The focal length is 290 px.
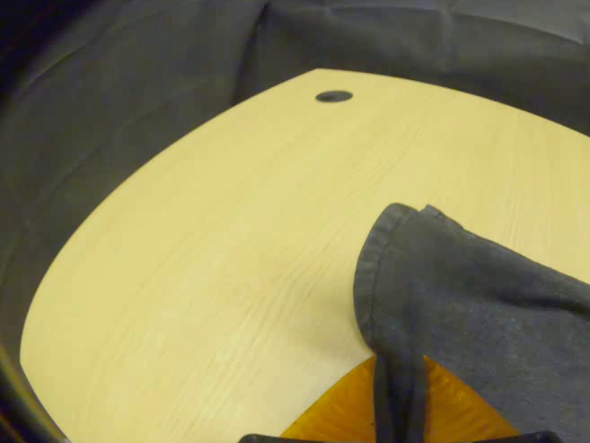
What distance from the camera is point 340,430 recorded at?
7.2 cm

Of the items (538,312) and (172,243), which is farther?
(172,243)

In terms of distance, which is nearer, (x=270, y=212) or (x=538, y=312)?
(x=538, y=312)

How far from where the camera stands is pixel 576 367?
0.089 m

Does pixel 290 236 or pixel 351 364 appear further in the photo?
pixel 290 236

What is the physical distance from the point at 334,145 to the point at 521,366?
29.3 centimetres

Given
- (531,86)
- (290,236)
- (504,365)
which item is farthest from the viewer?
(531,86)

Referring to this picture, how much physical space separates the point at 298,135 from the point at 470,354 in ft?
1.016

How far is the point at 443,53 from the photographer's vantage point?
516mm

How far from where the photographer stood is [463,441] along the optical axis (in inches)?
2.02

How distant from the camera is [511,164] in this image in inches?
9.75

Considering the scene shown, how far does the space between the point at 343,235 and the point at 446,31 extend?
0.666 m

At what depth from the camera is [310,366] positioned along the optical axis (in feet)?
0.485

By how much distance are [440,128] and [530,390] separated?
34.4 cm

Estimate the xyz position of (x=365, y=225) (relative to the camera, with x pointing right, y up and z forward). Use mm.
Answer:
(55, -3, 218)

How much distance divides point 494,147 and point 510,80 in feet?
1.233

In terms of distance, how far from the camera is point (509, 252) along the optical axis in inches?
6.16

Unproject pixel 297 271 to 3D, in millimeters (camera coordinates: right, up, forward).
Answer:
(1, -39, 198)

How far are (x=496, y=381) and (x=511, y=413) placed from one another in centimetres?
2.6

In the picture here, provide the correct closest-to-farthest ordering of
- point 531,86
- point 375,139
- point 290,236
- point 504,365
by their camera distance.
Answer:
point 504,365 < point 290,236 < point 375,139 < point 531,86

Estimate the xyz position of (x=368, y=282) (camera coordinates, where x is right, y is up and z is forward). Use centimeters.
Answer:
(4.5, -4.4, 17.1)

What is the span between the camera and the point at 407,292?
16.1 cm

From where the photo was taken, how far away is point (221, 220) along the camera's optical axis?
0.250 m
